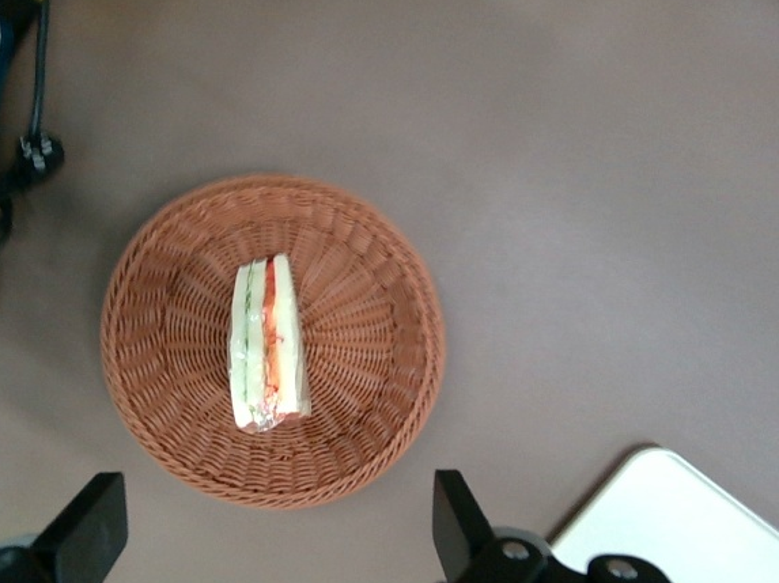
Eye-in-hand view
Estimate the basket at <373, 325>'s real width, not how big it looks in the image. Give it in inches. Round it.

Approximately 12 in.

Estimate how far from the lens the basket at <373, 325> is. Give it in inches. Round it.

I'd estimate 19 in.

